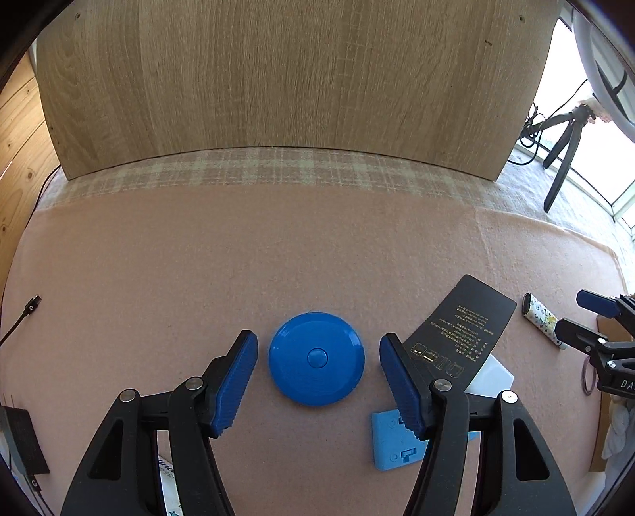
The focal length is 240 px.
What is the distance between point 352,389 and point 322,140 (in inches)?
7.71

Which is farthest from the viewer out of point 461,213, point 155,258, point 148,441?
point 461,213

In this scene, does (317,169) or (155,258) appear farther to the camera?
(317,169)

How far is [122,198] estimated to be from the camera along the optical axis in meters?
0.164

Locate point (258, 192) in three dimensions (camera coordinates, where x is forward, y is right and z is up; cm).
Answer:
(17.5, -4.6, 5.9)

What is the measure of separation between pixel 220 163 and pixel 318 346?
172 mm

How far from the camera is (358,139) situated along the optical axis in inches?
7.70

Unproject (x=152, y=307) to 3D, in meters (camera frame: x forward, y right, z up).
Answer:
(0.130, -0.107, -0.023)

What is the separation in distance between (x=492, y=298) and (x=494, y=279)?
0.041 meters

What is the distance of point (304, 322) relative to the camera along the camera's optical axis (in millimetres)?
123

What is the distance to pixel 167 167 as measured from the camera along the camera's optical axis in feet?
0.597

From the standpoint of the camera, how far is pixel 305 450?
105 millimetres

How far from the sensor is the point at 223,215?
0.537 ft

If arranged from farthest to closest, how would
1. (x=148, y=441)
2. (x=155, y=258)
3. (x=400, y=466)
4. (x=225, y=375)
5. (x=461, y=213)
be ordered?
1. (x=461, y=213)
2. (x=155, y=258)
3. (x=400, y=466)
4. (x=225, y=375)
5. (x=148, y=441)

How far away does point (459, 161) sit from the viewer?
20.8 centimetres

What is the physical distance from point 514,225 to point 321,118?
0.727 feet

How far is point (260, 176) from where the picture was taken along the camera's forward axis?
184mm

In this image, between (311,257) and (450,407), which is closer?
(450,407)

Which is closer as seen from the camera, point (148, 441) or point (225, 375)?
point (148, 441)

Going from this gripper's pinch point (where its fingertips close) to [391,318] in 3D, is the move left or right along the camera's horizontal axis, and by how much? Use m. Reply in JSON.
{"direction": "right", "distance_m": 0.045}

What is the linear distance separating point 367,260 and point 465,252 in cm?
8.8

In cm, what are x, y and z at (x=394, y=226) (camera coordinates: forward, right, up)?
(17.3, 5.6, 3.3)

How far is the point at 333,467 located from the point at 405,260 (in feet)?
0.456

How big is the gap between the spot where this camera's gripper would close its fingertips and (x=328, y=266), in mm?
45

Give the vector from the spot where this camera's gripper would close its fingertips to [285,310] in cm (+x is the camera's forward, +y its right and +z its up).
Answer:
(0.8, -1.9, 1.2)

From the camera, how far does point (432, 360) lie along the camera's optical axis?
0.117 metres

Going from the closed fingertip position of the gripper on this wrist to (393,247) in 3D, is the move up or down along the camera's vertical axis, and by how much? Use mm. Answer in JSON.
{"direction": "up", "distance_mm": 51}
